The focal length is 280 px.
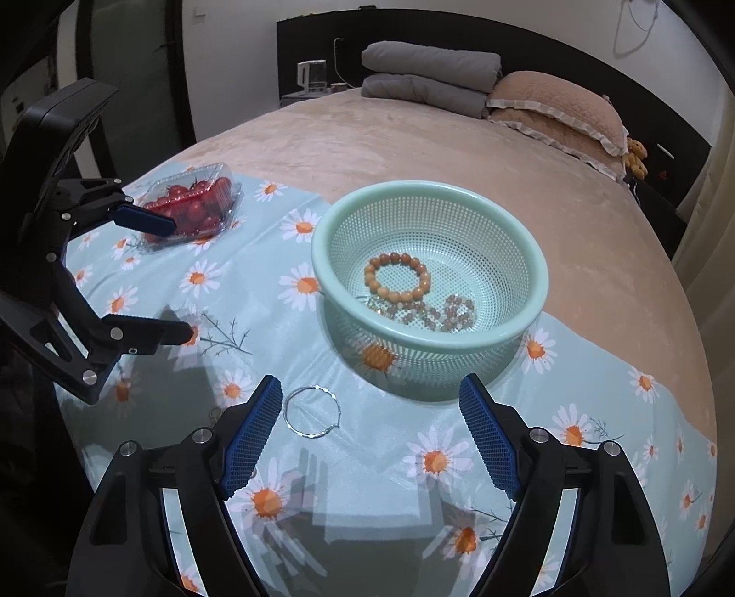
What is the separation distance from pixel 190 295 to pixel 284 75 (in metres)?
2.264

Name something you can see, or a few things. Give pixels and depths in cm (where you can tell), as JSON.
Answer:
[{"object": "mint-green colander basket", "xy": [432, 188], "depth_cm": 29.0}, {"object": "thin silver hoop", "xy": [285, 409]}, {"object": "orange bead bracelet", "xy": [398, 260]}, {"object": "small silver trinket", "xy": [215, 416]}, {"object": "pale bead bracelet", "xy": [455, 312]}]

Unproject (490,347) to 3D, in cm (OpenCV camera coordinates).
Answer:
(8.1, 2.7, 17.2)

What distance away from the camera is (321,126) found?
26.85 inches

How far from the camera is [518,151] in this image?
2.246 ft

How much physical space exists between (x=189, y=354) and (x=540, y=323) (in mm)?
356

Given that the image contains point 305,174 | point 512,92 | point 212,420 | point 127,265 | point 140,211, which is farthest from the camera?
point 512,92

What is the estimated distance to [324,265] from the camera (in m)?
0.209

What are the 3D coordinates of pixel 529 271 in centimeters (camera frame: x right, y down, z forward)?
(14.8, -3.1, 22.5)

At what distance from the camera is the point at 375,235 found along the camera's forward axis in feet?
1.028

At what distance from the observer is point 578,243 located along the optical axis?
1.241 feet

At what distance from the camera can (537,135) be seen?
885 millimetres

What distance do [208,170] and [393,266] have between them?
12.44 inches

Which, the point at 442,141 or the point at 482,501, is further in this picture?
the point at 442,141

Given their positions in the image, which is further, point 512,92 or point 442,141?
point 512,92

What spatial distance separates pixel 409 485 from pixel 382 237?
0.255 meters

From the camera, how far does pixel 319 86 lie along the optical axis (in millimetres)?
1351

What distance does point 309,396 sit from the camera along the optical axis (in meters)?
0.220
